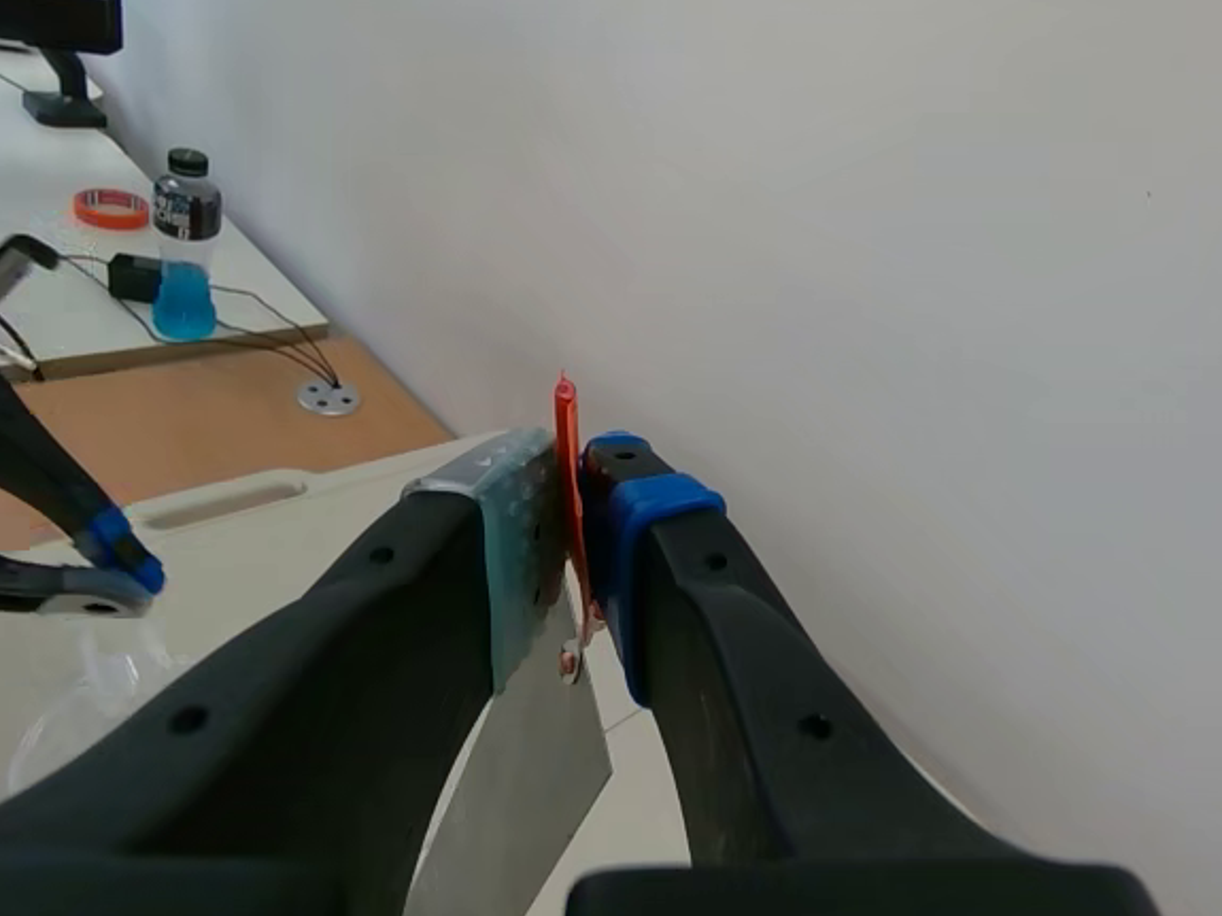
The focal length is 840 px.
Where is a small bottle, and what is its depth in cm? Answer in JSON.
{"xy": [185, 194], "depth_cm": 91.2}
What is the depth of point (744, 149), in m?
0.68
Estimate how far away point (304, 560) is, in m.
0.53
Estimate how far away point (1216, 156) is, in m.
0.48
